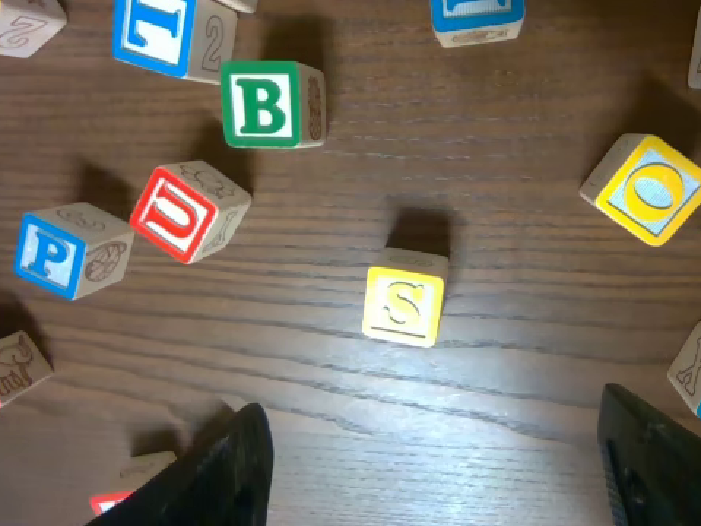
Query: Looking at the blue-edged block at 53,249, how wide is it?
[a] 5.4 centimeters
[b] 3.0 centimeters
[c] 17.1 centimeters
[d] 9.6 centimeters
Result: [b] 3.0 centimeters
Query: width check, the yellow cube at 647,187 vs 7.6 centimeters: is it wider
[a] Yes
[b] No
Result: [b] No
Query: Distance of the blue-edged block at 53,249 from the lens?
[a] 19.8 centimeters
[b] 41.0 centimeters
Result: [a] 19.8 centimeters
